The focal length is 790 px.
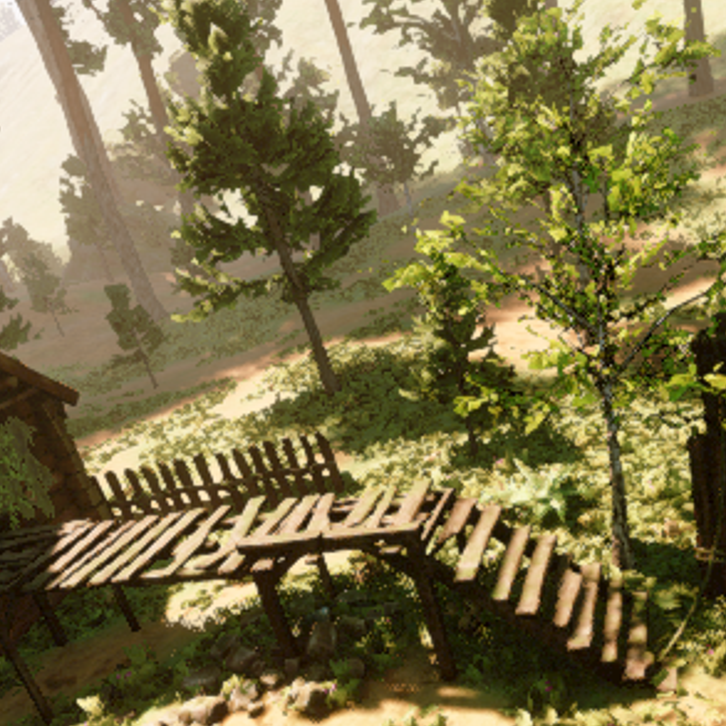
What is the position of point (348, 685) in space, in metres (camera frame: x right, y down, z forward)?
(-0.18, 3.78, 8.84)

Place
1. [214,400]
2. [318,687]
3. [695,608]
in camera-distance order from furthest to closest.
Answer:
[214,400] > [318,687] > [695,608]

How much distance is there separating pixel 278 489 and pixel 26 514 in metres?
4.62

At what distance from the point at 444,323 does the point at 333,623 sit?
6.50m

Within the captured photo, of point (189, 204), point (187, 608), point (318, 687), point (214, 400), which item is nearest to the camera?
point (318, 687)

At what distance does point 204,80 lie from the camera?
1820cm

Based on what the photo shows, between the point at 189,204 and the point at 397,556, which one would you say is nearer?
the point at 397,556

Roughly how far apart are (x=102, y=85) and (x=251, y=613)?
268ft

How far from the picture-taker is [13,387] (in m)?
15.2

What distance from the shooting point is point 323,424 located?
18.8m

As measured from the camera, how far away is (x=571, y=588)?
8825mm

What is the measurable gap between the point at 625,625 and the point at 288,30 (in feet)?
231

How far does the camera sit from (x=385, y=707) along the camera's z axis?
28.4 ft

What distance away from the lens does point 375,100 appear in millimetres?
60019

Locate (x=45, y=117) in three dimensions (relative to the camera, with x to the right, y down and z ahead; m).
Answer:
(-30.20, -22.57, 89.21)

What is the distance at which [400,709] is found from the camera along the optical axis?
28.1ft

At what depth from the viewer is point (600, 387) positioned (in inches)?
360

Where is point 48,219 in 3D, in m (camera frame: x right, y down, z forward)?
(-24.84, -10.55, 71.94)

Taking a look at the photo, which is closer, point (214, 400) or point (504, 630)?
point (504, 630)

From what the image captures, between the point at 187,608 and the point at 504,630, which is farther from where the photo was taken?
the point at 187,608

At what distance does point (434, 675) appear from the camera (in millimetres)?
8981

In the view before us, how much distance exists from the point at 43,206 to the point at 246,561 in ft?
234

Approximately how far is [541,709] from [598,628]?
1.53 meters
